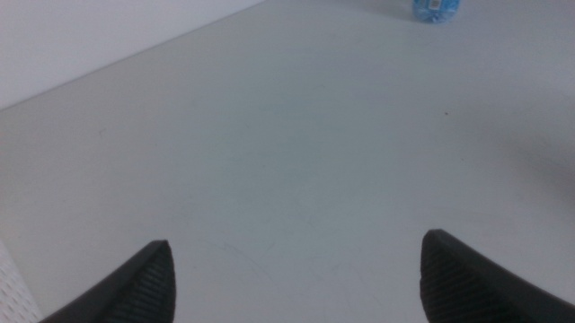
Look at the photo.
Operator: Which has more distance from the camera: the point at (199, 301) or the point at (134, 182)?
Robot: point at (134, 182)
Operator: Which one is closer up, the point at (447, 197) or the point at (554, 102)?
Robot: point at (447, 197)
Operator: Tell me how far into the scene the point at (72, 184) sits, measured from the camera. (in cm) A rough figure will do. Just the number.
Robot: 45
Operator: Let me know the depth of the point at (69, 120). (in cm) A rough figure will do. Just the number.
Robot: 52
Operator: Need depth of the point at (61, 48) from the camera. (in cm) A rough figure will do. Just the number.
Robot: 51
Operator: How far do you reckon the point at (69, 120) is from the point at (134, 182)? (in cm) A rough figure will do. Just the number.
Robot: 15
Operator: What is the true 3D distance from the point at (61, 48) to the point at (447, 197)? (in cm) A rough figure will do. Just the number.
Robot: 49
